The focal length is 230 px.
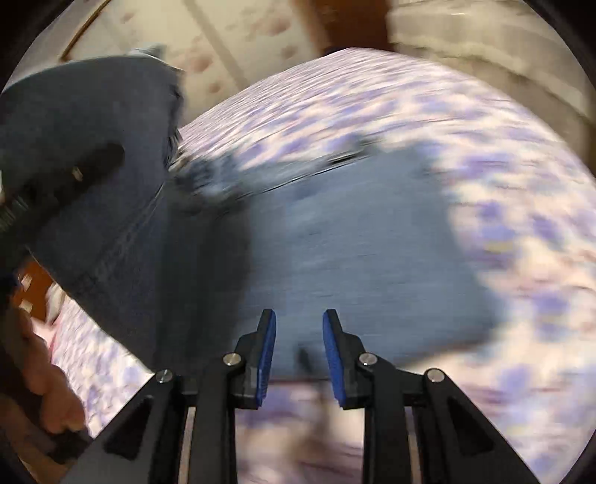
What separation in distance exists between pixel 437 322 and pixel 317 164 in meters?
0.23

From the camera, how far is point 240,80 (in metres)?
1.44

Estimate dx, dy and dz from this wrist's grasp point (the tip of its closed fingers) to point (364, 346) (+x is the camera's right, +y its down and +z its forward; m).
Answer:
(0.044, 0.024, 0.013)

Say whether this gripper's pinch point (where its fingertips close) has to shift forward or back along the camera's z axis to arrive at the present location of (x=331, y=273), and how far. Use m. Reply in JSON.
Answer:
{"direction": "forward", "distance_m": 0.057}

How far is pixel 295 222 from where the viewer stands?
0.770 ft

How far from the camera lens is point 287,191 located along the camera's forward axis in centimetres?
26.9

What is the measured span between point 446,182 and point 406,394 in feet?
0.68

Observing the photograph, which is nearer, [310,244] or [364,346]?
[364,346]

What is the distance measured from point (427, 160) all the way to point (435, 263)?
134mm

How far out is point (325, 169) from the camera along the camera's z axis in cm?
26.3

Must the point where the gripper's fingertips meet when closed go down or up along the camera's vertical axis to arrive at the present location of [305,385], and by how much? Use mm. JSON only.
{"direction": "down", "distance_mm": 58}

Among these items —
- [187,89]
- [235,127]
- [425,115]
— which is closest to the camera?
[425,115]

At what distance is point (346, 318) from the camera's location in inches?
6.30

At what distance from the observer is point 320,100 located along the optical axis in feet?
1.40

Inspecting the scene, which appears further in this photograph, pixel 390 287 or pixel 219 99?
pixel 219 99

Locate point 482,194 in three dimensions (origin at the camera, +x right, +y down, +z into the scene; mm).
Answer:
(177, -60, 161)

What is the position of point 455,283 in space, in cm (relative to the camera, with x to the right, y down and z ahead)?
(11.5, 1.9, 13.8)

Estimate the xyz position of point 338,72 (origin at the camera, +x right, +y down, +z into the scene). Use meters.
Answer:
(0.128, -0.588, 0.544)

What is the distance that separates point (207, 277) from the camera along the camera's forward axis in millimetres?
246

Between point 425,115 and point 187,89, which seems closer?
point 425,115

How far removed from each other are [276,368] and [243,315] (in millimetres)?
60

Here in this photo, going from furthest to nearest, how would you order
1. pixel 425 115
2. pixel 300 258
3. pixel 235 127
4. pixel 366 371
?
pixel 235 127 → pixel 425 115 → pixel 300 258 → pixel 366 371

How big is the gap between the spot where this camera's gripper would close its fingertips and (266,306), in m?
0.07

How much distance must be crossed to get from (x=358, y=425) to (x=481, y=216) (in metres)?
0.20

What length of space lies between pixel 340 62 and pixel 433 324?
3.145 ft

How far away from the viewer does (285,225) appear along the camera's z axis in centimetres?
24.0

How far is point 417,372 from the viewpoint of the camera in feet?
0.41
